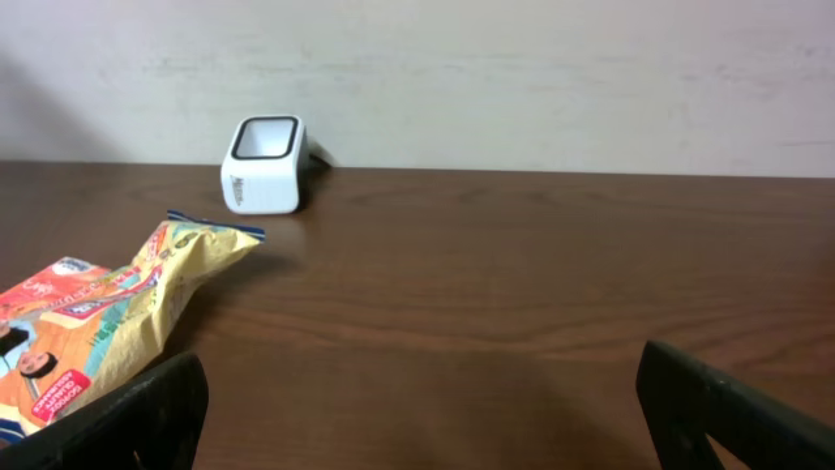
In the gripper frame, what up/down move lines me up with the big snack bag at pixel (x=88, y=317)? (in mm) down by 95 mm
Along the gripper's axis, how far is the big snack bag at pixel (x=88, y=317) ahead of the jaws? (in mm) approximately 155 mm
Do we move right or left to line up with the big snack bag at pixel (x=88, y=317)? left
